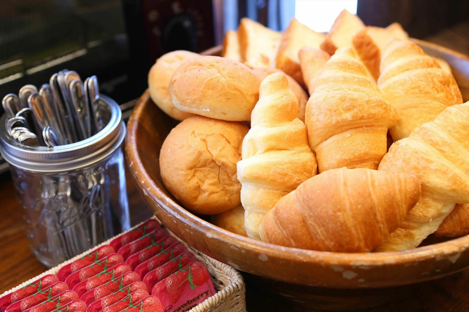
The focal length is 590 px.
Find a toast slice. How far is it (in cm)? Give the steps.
Pixel: (294, 46)
Edges: (287, 74), (304, 25)
Size in pixels = √((304 − 287)² + (74 − 25)²) = 52 px
Real size ≈ 4.9 cm
Depth = focal length × real size / size in pixels = 590 × 4.9 / 52 = 55.6 cm
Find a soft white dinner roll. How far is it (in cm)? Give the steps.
Pixel: (203, 163)
Edges: (202, 214), (203, 116)
Size in pixels = √((203 − 202)² + (214 − 116)²) = 98 px
Real size ≈ 7.2 cm
Depth = focal length × real size / size in pixels = 590 × 7.2 / 98 = 43.3 cm
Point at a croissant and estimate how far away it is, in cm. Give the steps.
Pixel: (273, 151)
Edges: (258, 238), (284, 75)
Size in pixels = √((284 − 258)² + (238 − 75)²) = 165 px
Real size ≈ 11.3 cm
Depth = focal length × real size / size in pixels = 590 × 11.3 / 165 = 40.4 cm
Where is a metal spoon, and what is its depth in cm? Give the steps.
Pixel: (62, 111)
Edges: (52, 75), (71, 142)
Size in pixels = √((71 − 52)² + (142 − 75)²) = 70 px
Real size ≈ 5.7 cm
Depth = focal length × real size / size in pixels = 590 × 5.7 / 70 = 48.0 cm
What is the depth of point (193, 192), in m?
0.429
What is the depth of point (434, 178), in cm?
36.8
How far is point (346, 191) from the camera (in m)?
0.354
